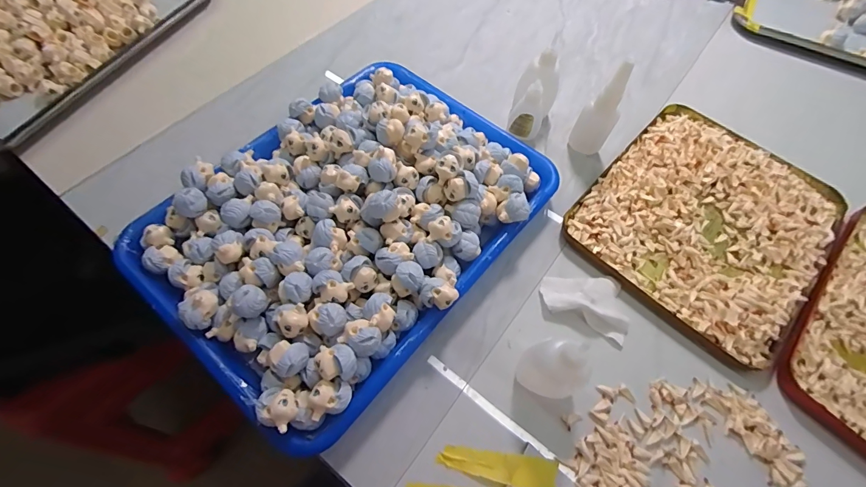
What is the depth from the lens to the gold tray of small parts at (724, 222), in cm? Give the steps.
Edge pixels: (603, 171), (810, 291)
Physical span parallel to the image plane ~ 23.2 cm
Span in the image = sqrt((810 - 603)**2 + (291 - 171)**2) = 239 px
Focal length ~ 390 px
Distance from the camera = focal length * physical span / span in the image = 390 * 23.2 / 239 = 37.9 cm
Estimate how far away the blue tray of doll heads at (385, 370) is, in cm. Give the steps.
Edge pixels: (466, 105), (204, 368)
Physical span parallel to the image plane ~ 32.3 cm
Span in the image = sqrt((466 - 204)**2 + (368 - 105)**2) = 371 px
Distance from the camera = focal length * physical span / span in the image = 390 * 32.3 / 371 = 34.0 cm
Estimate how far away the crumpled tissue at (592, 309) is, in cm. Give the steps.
Edge pixels: (542, 279), (629, 323)
Physical span parallel to the image plane ~ 8.4 cm
Span in the image = sqrt((629 - 542)**2 + (323 - 279)**2) = 97 px
Distance from the camera = focal length * physical span / span in the image = 390 * 8.4 / 97 = 33.8 cm
